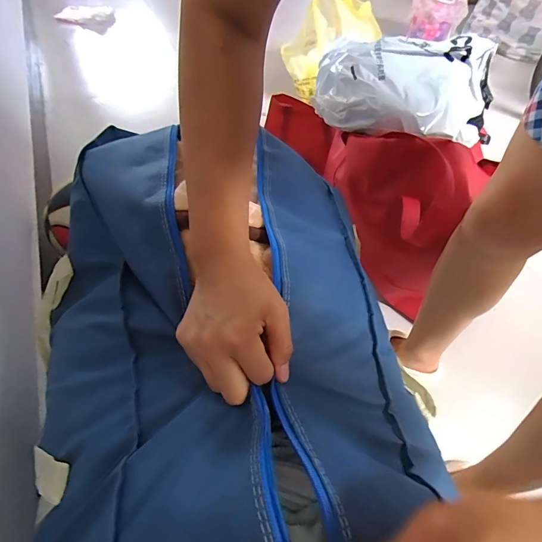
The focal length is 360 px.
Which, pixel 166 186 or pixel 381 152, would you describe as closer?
pixel 166 186

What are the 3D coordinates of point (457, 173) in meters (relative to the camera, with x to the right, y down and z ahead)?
(0.290, -0.152, 0.567)

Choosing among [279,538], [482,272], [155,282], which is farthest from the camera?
[482,272]

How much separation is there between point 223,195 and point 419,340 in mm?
547

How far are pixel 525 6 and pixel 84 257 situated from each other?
2.298m

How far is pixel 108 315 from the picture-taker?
0.350 m

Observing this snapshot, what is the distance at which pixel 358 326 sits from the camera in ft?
1.188

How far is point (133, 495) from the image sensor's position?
0.800 feet

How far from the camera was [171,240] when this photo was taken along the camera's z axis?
0.342m

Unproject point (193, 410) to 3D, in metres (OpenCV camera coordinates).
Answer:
(-0.060, 0.108, 0.284)

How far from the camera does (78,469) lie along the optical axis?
288mm

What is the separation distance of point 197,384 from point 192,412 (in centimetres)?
2.4

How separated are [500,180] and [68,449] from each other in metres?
0.533

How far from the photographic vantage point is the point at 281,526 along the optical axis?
206 millimetres

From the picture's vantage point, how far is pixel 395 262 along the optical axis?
0.786m

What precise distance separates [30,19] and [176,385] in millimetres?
1945

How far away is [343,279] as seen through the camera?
1.275ft

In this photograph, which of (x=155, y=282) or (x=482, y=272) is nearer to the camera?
(x=155, y=282)

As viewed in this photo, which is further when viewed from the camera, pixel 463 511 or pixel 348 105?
pixel 348 105

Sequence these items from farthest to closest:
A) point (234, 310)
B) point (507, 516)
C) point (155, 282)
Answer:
point (155, 282) → point (234, 310) → point (507, 516)

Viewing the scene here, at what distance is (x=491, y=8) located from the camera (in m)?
1.854

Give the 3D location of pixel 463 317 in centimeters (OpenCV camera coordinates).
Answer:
(31.2, 7.5, 59.1)

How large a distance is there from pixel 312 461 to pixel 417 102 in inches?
23.65
